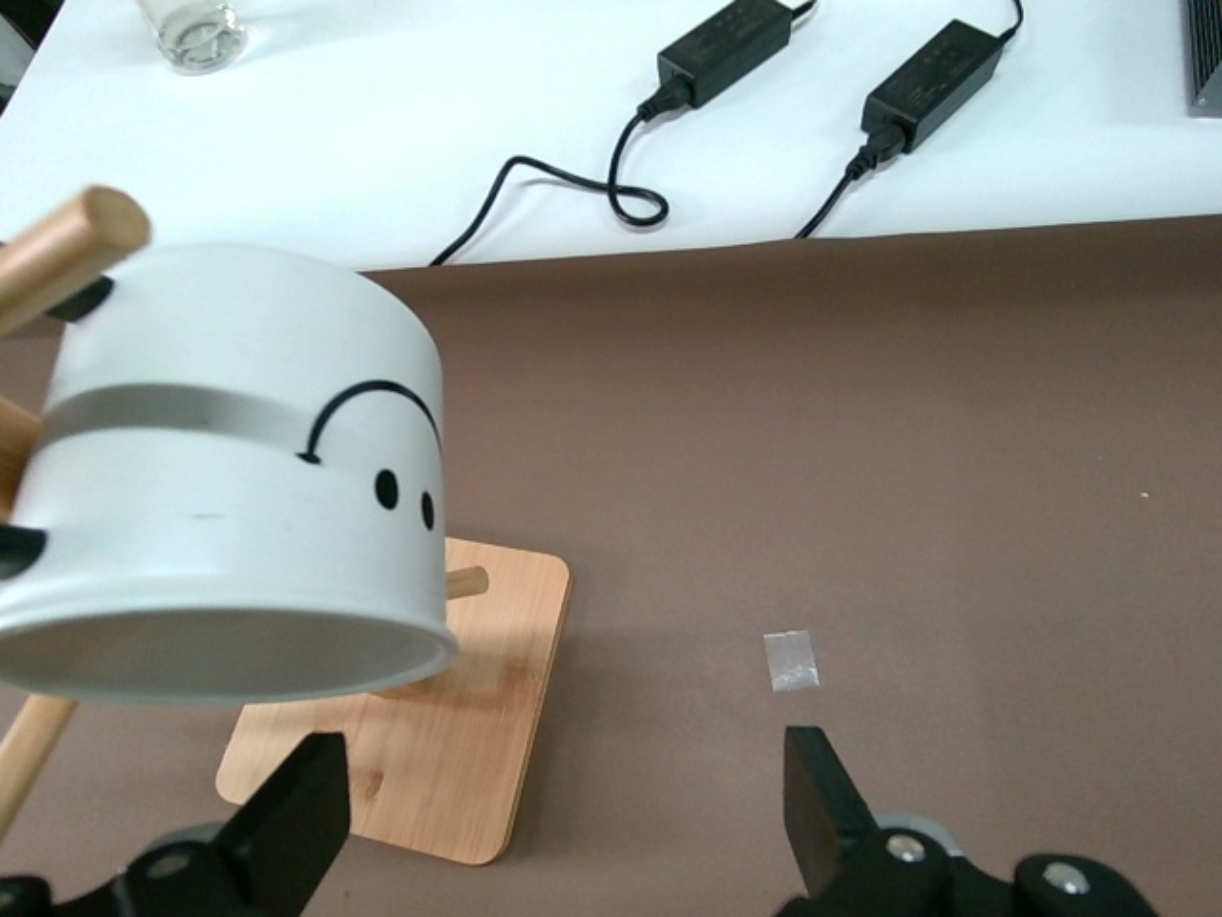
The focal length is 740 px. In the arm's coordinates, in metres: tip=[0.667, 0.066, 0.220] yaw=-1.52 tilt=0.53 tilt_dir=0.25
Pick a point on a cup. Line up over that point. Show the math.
Cup: pixel (230, 516)
Spot straight below the gripper: (654, 780)
Offset right in the picture ≈ -0.051 m
Offset up in the picture ≈ 0.036 m
Picture right, in the arm's axes = (cos(yaw), sin(yaw)) = (cos(-1.52), sin(-1.52)) = (0.051, -0.999)
Picture up, in the arm's axes = (-sin(yaw), cos(yaw)) = (0.999, 0.051)
Move = offset right * picture right + offset up * picture up = -0.051 * (0.051, -0.999) + 0.036 * (0.999, 0.051) = (0.033, 0.053) m
Goal = tip + move = (0.667, 0.066) + (0.033, 0.053) = (0.700, 0.119) m
Distance to move = sqrt(0.033^2 + 0.053^2) = 0.062 m
Lined up before moving (within 0.02 m)? 0.062 >= 0.02, so no
